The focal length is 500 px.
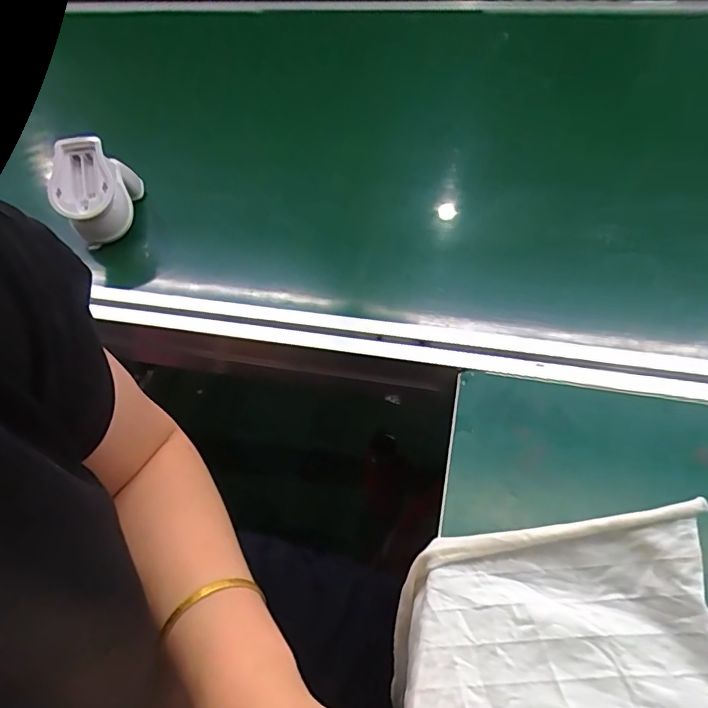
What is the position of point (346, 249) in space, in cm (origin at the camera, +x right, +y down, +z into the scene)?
(-1.7, -22.2, 105.5)

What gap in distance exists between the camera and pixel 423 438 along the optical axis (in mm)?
982

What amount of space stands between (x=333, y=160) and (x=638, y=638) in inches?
36.96

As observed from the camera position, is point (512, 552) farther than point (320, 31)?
No

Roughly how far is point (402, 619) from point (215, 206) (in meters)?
1.05

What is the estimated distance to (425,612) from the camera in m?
0.29

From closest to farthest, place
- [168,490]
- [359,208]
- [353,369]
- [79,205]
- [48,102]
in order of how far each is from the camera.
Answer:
[168,490]
[353,369]
[79,205]
[359,208]
[48,102]

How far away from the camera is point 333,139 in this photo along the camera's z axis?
1016 mm

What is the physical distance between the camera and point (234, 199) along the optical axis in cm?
115.6

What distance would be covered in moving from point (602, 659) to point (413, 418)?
71.7 centimetres

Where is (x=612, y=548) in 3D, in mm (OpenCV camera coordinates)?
(150, 112, 287)

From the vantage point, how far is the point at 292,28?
1048 millimetres

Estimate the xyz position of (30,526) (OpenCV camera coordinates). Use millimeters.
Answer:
(-137, 73, 209)

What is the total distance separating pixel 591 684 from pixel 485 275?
0.80 m

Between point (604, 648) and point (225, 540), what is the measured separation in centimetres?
23.3

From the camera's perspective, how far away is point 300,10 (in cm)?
103.9

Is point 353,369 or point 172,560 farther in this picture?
point 353,369

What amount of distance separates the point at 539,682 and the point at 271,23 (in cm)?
123.7

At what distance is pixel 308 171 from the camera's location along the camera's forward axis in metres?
1.03

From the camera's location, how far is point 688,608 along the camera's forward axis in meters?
0.27

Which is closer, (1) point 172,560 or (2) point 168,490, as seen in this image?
(1) point 172,560

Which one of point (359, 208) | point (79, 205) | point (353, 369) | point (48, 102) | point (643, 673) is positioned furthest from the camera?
point (48, 102)

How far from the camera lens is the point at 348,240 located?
1.04 m
